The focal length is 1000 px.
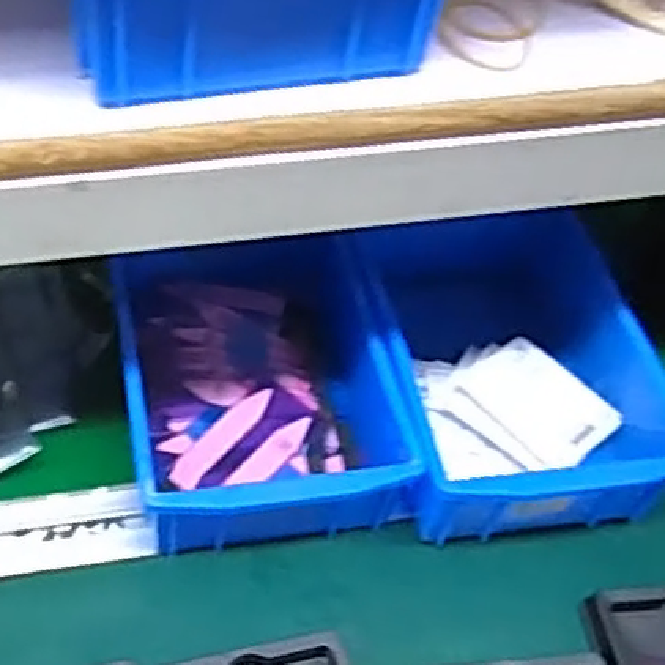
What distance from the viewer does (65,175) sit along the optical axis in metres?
0.338

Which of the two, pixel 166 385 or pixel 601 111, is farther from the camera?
pixel 166 385

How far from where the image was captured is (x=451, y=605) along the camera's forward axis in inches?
19.10

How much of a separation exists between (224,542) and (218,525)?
0.40 inches

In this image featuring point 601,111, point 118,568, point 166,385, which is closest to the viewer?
point 601,111

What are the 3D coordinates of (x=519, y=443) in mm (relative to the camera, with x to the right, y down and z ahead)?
(94, 58, 529)

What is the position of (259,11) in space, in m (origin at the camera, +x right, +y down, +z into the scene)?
(-0.025, -0.103, 0.330)

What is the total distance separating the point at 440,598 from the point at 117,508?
16.7cm

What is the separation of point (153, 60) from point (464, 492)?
245mm

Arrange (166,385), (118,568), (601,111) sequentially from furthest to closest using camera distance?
(166,385), (118,568), (601,111)

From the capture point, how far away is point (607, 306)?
0.563 m

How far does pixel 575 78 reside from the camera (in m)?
0.384

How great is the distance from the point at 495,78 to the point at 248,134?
0.095m

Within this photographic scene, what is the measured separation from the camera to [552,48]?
0.394m

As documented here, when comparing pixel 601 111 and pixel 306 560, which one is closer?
pixel 601 111

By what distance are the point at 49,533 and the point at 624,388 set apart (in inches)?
12.12

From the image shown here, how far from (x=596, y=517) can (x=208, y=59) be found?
1.012ft

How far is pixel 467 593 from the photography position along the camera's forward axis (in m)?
0.493

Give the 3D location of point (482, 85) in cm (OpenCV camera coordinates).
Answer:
(5.2, -8.7, 37.5)

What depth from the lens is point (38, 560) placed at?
0.478 m

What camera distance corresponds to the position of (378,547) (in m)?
0.496

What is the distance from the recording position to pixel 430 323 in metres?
0.602

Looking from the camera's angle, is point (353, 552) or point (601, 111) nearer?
point (601, 111)
